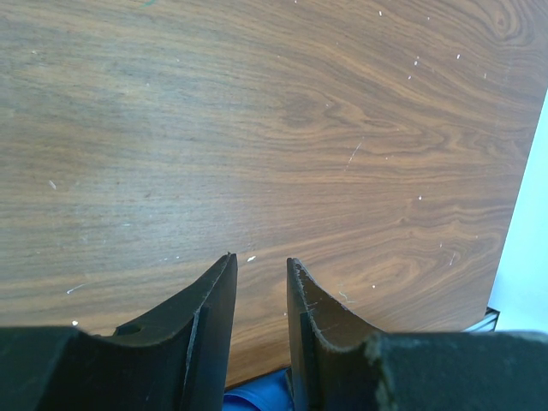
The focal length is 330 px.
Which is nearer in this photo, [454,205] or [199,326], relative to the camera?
[199,326]

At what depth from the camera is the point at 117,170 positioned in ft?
0.77

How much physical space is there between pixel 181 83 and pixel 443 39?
346 mm

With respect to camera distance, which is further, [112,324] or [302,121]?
[302,121]

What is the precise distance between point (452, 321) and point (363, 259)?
354 millimetres

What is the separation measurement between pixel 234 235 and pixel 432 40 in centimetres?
33.8

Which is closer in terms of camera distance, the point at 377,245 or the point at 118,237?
the point at 118,237

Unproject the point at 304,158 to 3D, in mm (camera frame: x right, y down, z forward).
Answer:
(24, -49, 330)

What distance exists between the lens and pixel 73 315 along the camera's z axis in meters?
0.24

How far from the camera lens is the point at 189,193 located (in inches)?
10.59

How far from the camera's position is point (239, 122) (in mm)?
280

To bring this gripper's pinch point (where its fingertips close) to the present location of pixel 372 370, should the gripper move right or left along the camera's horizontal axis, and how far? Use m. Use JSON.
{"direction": "right", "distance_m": 0.017}

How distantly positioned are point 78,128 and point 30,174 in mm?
40

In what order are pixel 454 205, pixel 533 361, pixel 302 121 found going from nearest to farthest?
1. pixel 533 361
2. pixel 302 121
3. pixel 454 205

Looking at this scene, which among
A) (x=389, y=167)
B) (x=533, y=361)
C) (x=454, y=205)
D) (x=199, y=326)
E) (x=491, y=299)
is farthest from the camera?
(x=491, y=299)

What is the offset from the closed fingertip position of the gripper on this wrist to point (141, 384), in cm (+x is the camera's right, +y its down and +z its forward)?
(-1.3, 0.2, -9.8)

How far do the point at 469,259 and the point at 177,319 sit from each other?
2.182 feet

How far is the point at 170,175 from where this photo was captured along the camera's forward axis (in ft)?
0.84

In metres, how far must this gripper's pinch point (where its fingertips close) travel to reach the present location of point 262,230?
0.17

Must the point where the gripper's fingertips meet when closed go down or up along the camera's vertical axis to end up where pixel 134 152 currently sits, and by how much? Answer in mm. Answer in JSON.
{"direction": "up", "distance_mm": 64}

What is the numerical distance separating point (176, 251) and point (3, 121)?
0.14m

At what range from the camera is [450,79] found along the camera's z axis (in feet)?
1.46

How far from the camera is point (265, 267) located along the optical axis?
335mm

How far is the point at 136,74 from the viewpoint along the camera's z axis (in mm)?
226

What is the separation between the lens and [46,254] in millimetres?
221

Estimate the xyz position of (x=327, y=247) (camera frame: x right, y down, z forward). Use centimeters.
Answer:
(5.5, 4.4, 38.1)

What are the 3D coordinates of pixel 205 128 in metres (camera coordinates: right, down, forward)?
(-0.058, -0.063, 0.264)
